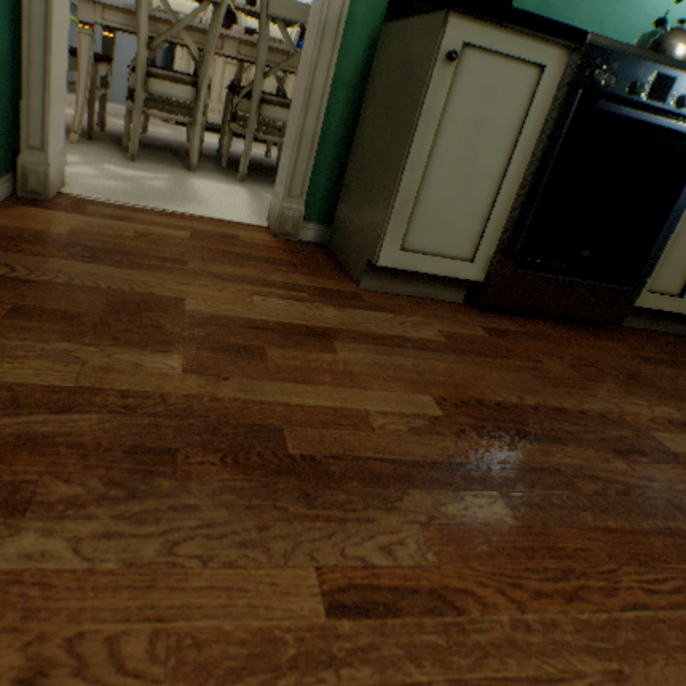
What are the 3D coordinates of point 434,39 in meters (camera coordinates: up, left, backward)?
(0.85, -0.25, -1.39)

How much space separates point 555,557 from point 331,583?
0.38m

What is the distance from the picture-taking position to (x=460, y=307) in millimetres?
1842

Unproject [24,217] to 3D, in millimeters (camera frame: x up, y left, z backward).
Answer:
(408, 1035, -1554)

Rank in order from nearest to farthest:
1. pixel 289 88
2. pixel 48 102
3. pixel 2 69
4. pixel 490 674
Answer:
pixel 490 674
pixel 2 69
pixel 48 102
pixel 289 88

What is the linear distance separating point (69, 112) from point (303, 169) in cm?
295

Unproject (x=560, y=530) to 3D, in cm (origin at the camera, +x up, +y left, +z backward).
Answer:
(-31, -36, -92)

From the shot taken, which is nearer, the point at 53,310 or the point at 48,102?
the point at 53,310

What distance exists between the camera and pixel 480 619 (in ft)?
2.34

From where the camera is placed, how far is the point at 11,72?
61.0 inches

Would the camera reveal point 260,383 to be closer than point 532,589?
No

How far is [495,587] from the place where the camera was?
30.2 inches

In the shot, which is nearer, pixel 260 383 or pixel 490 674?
pixel 490 674

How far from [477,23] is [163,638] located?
1.54m

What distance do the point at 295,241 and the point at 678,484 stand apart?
57.8 inches

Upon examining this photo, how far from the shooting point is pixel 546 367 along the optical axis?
5.06 feet

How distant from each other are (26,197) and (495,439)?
5.75 ft

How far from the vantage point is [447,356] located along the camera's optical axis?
1.43m

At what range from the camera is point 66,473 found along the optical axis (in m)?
0.72

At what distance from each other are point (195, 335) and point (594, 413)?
101cm

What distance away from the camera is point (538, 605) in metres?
0.76

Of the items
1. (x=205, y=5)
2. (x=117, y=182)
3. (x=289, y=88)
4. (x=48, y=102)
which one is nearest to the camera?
(x=48, y=102)

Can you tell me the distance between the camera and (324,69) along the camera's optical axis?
1.79 metres
